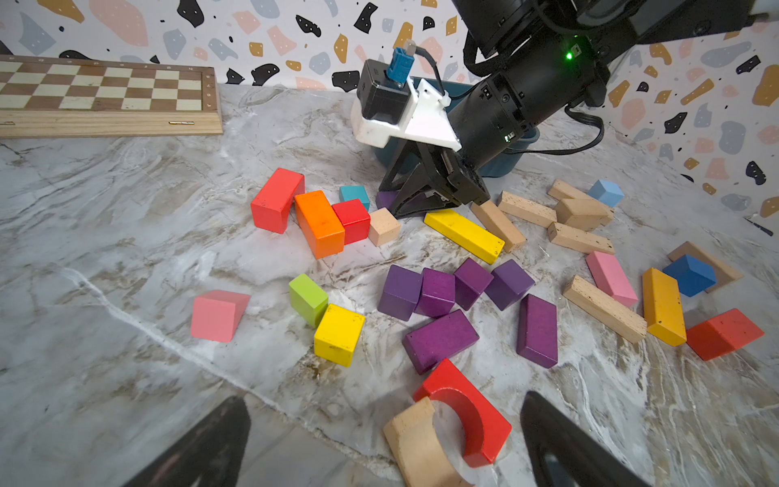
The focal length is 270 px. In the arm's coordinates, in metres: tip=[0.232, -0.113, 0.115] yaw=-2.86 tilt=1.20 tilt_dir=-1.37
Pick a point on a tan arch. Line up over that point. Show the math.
Tan arch: at (415, 443)
Spot straight below the gripper: (351, 456)
Error right in the picture ≈ 0.039 m
Error up in the picture ≈ 0.004 m
Picture right, in the arm's axes = (cos(yaw), sin(yaw)) = (cos(-2.86), sin(-2.86)) = (-0.961, -0.278)
Picture up, in the arm's axes = (-sin(yaw), cos(yaw)) = (0.278, -0.961)
Move = error right × picture right + error up × picture up = 0.039 × (-0.961, -0.278) + 0.004 × (0.278, -0.961) = (-0.036, -0.015) m
Goal = tip + move = (0.232, -0.113) + (-0.036, -0.015) = (0.196, -0.128) m
Length of the move = √((-0.036)² + (-0.015)²) = 0.039 m
Already lined up (within 0.02 m)? 0.039 ≥ 0.02, so no
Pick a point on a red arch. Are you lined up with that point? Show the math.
Red arch: at (468, 404)
Spot straight below the gripper: (351, 456)
Error right in the picture ≈ 0.075 m
Error up in the picture ≈ 0.025 m
Picture right, in the arm's axes = (cos(yaw), sin(yaw)) = (cos(-2.86), sin(-2.86)) = (-0.961, -0.278)
Picture up, in the arm's axes = (-sin(yaw), cos(yaw)) = (0.278, -0.961)
Move = error right × picture right + error up × picture up = 0.075 × (-0.961, -0.278) + 0.025 × (0.278, -0.961) = (-0.065, -0.045) m
Goal = tip + move = (0.232, -0.113) + (-0.065, -0.045) = (0.167, -0.158) m
Length of the move = √((-0.065)² + (-0.045)²) = 0.079 m
Lined up (within 0.02 m)? 0.079 ≥ 0.02, so no
